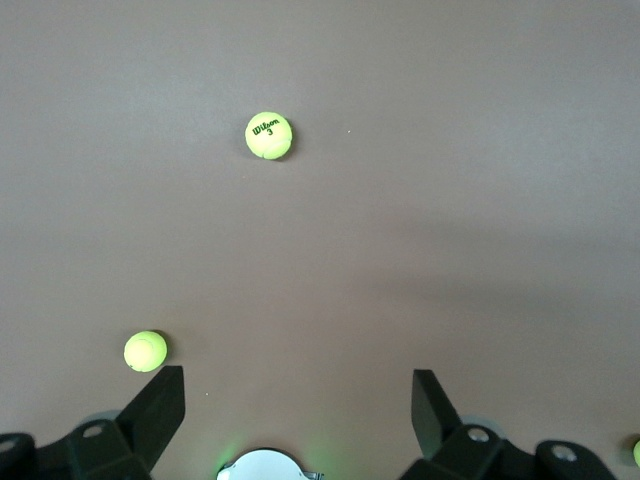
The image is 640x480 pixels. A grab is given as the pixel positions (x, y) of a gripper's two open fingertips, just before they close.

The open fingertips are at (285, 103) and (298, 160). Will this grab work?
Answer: No

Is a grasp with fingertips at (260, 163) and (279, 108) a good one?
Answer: Yes

